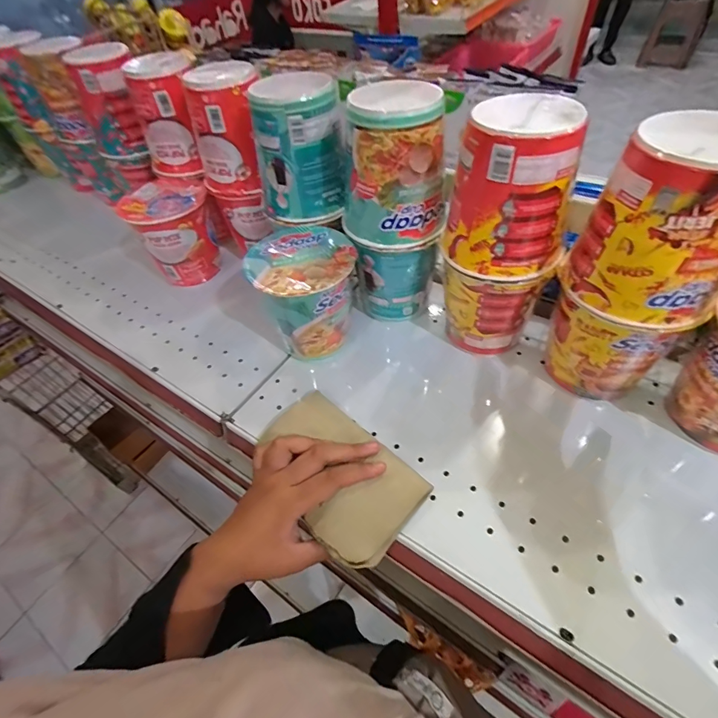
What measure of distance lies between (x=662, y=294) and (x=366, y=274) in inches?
10.11

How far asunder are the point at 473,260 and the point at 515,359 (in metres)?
0.137

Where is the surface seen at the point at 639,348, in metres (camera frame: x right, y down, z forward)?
(0.219, -0.008, 0.310)

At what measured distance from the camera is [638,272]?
0.881 feet

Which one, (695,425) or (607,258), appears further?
(695,425)

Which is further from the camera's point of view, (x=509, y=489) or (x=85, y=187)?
(x=85, y=187)

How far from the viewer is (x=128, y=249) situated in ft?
2.098

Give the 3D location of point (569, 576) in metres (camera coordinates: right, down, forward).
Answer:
(0.154, 0.159, 0.289)

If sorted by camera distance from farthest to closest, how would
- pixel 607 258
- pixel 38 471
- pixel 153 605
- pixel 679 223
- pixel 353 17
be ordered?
pixel 38 471 → pixel 353 17 → pixel 153 605 → pixel 607 258 → pixel 679 223

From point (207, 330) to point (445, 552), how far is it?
359mm

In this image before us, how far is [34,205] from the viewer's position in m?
0.726

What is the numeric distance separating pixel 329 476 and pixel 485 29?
6.231 ft

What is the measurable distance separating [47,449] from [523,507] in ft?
6.312

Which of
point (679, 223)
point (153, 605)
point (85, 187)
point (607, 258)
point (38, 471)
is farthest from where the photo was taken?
point (38, 471)

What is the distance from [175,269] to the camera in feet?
1.657

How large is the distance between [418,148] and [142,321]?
1.290 feet

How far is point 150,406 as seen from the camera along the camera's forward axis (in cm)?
69.7

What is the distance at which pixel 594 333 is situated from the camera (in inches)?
12.45

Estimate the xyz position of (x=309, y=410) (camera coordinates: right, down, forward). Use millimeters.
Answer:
(-49, 50, 391)

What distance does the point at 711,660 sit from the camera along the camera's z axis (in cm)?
25.2

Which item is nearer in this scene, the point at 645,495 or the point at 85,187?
the point at 645,495

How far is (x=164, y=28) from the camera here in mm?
962

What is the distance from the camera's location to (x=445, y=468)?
350 millimetres
